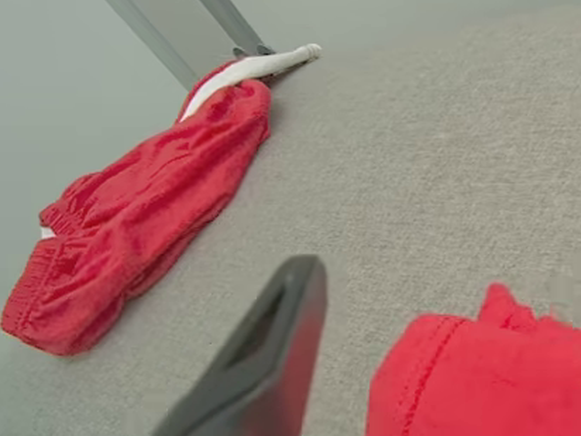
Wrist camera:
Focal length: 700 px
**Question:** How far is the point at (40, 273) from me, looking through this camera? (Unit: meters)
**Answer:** Somewhere near 0.461 meters.

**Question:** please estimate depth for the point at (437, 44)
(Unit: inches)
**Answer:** That's 18.5 inches.

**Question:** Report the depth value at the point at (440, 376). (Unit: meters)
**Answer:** It's about 0.232 meters away.

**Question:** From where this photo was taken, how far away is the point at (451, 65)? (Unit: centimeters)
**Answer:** 42.6 centimeters.

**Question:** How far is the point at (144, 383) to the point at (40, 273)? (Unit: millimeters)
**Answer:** I get 119 millimeters.

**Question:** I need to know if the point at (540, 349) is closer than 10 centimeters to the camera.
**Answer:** No.

